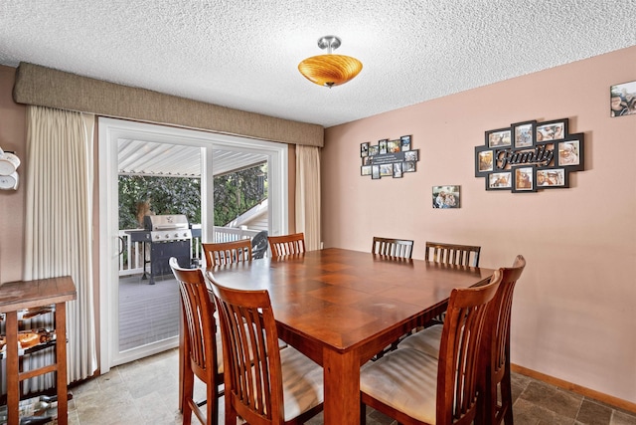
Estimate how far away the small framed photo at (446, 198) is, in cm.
309.4
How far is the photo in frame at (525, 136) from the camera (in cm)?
255.1
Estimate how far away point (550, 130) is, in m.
2.408
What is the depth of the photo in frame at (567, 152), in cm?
231.4
